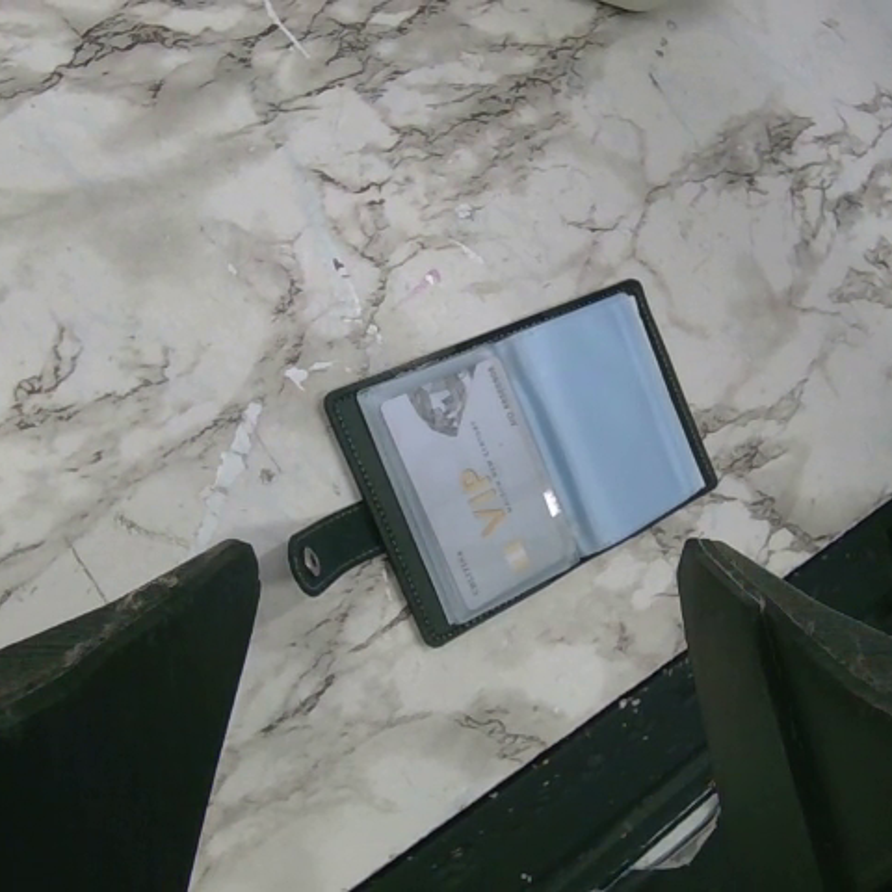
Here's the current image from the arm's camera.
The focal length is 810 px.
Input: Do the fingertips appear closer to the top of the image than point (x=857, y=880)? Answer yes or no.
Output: Yes
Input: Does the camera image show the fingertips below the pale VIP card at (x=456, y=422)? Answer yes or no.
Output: Yes
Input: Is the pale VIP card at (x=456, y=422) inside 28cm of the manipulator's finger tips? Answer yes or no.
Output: Yes
